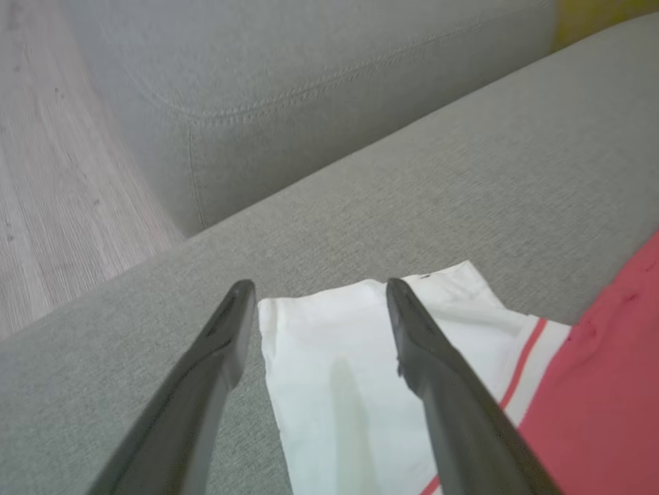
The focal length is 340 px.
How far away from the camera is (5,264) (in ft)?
1.829

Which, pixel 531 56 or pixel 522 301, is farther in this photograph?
pixel 531 56

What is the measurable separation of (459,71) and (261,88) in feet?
0.807

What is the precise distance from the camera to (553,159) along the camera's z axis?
247 mm

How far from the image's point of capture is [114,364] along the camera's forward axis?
172 mm

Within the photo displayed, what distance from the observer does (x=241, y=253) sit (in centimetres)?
21.1

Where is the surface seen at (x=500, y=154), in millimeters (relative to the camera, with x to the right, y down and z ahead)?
(126, -68, 251)

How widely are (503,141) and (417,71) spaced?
170 mm

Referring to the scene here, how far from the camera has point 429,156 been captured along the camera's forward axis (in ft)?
0.835

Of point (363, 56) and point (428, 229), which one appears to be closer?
point (428, 229)

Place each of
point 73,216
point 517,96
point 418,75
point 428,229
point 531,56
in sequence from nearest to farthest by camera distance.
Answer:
point 428,229 < point 517,96 < point 418,75 < point 531,56 < point 73,216

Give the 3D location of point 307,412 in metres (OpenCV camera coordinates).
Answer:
(-0.011, 0.079, 0.158)

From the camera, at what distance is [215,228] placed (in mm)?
225

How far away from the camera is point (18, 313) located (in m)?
0.522

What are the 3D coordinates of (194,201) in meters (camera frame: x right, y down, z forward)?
(-0.142, -0.049, 0.350)

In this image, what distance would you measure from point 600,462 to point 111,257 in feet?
2.216

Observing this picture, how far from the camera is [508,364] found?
0.563 ft

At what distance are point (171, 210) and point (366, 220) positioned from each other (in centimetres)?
26.3

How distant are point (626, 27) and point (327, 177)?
407mm

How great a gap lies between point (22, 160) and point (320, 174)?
749 mm

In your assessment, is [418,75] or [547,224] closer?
[547,224]

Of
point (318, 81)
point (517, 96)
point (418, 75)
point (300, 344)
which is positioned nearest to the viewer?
point (300, 344)

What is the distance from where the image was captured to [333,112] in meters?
0.346
